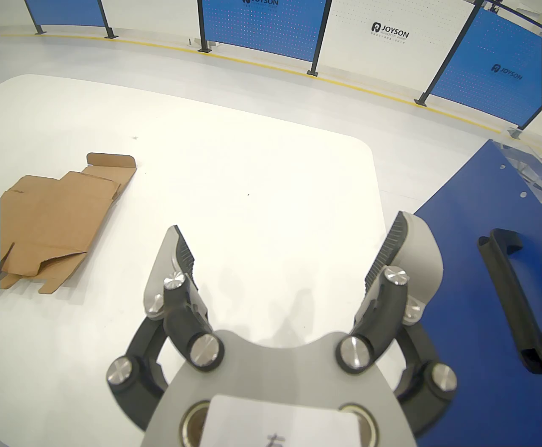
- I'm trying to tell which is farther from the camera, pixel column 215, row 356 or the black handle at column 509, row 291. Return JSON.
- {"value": "black handle at column 509, row 291"}
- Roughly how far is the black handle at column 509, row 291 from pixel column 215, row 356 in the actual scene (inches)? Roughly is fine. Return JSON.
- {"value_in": 10}
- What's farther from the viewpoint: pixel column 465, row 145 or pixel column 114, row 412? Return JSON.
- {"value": "pixel column 465, row 145"}
